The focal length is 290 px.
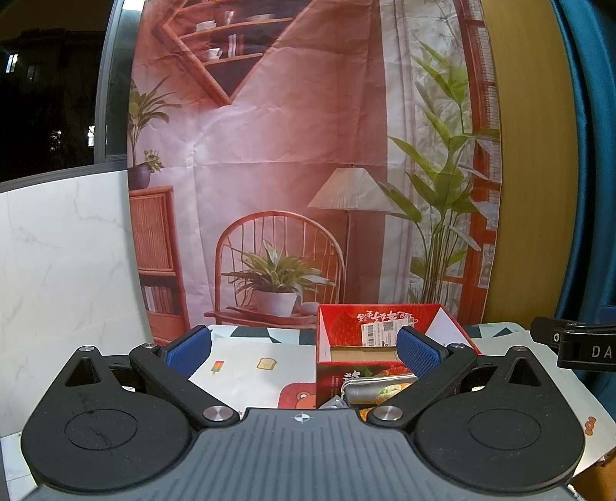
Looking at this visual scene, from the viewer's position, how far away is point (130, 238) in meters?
1.011

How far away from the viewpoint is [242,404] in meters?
0.492

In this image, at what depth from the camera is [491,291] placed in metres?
0.781

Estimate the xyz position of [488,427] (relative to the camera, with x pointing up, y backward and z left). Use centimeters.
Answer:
(-3.8, -4.5, -4.2)

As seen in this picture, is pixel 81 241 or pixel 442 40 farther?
pixel 81 241

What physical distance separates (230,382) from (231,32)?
3.114 feet

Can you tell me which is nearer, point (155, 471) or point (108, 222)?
point (155, 471)

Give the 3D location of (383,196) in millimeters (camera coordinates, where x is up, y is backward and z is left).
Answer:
(164, -754, -229)

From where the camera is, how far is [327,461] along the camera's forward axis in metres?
0.045

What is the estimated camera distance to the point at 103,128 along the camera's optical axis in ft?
3.054

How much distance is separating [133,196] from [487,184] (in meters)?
1.113

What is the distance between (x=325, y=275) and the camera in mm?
832

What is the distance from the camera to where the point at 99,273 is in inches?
36.73

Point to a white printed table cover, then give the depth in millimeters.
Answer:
[246, 370], 593 millimeters

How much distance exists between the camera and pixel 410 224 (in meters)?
0.767

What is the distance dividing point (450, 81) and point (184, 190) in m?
0.856

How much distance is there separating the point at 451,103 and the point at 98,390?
0.902 meters

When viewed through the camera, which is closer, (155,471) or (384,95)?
(155,471)
